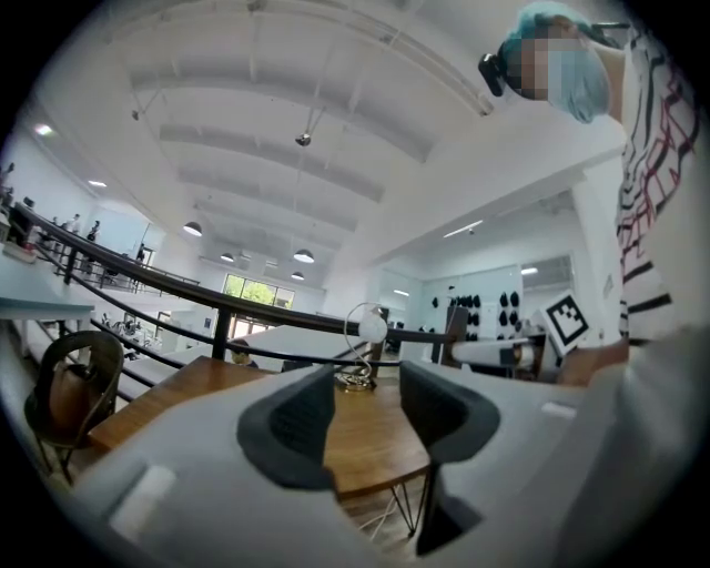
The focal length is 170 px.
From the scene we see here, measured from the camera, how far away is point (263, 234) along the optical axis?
5.67 meters

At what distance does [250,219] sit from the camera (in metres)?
4.79

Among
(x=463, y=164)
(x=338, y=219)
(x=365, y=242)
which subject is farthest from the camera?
(x=338, y=219)

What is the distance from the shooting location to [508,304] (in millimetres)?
2518

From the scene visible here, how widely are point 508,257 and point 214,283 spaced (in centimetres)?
904.1

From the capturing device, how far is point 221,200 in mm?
3945

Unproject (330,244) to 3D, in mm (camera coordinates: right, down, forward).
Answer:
(-1134, -1375, 5913)

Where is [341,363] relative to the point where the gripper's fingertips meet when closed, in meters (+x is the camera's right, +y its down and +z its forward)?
(-0.126, 0.416, 0.805)

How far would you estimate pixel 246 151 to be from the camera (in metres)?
2.59

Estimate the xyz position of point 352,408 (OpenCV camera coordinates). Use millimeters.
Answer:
(-34, 463, 529)

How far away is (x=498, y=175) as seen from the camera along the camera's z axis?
3.860 ft

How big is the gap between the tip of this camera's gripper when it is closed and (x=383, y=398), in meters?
0.72

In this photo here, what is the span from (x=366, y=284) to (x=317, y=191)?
2.63 m

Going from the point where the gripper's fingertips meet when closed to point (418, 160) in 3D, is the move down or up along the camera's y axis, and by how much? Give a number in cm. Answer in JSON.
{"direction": "up", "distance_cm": 213.1}

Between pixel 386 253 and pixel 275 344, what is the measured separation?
2.36 metres

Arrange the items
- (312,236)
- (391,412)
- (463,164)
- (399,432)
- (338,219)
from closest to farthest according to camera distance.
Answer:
(399,432) → (391,412) → (463,164) → (338,219) → (312,236)

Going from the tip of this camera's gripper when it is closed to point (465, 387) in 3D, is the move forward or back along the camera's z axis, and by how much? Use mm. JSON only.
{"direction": "back", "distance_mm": 54}

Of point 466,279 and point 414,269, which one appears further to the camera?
point 414,269

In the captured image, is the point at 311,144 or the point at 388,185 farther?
the point at 388,185

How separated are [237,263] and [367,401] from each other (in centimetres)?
725.2

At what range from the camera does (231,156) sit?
270.0 cm

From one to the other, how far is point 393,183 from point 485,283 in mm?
2907

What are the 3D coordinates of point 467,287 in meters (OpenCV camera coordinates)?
(2.403, 0.121, 3.439)

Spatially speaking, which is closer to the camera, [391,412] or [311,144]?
[391,412]

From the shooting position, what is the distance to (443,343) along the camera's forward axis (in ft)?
4.39

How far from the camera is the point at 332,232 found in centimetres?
526.3

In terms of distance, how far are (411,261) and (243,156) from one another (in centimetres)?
495.0
